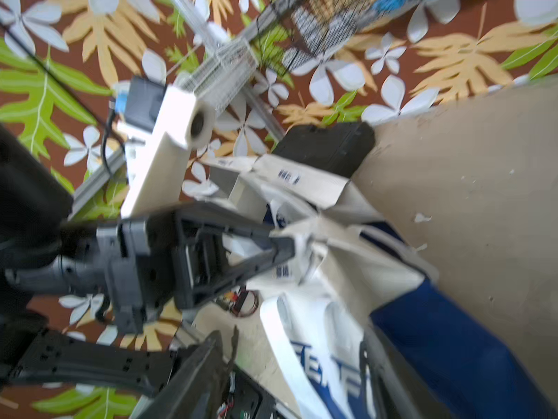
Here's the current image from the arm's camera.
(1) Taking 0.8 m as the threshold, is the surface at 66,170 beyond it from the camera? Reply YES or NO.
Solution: NO
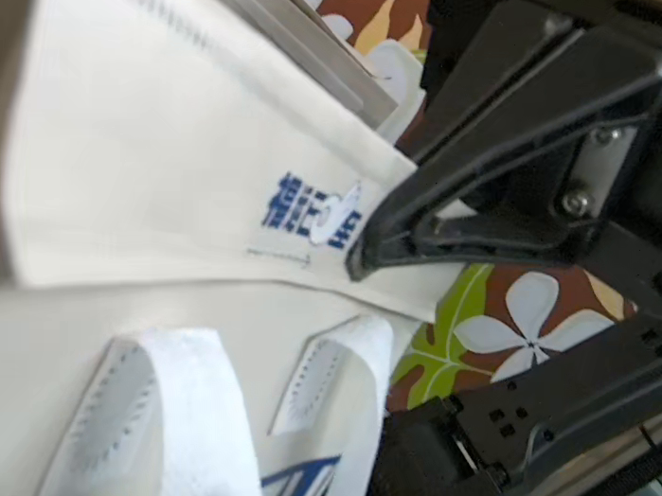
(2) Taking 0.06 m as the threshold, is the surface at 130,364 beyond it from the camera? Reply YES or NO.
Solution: YES
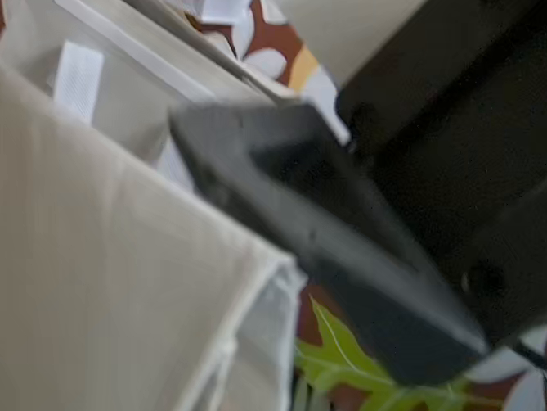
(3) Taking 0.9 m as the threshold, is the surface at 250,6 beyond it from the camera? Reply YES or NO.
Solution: NO
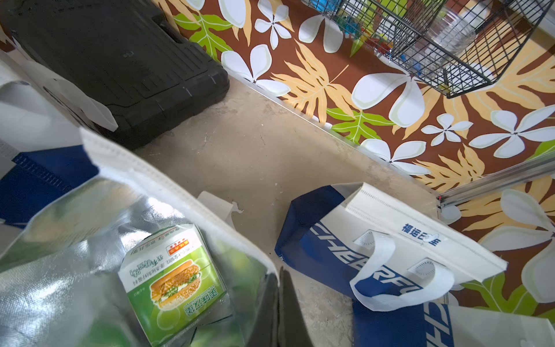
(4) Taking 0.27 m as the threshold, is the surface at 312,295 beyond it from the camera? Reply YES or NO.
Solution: YES
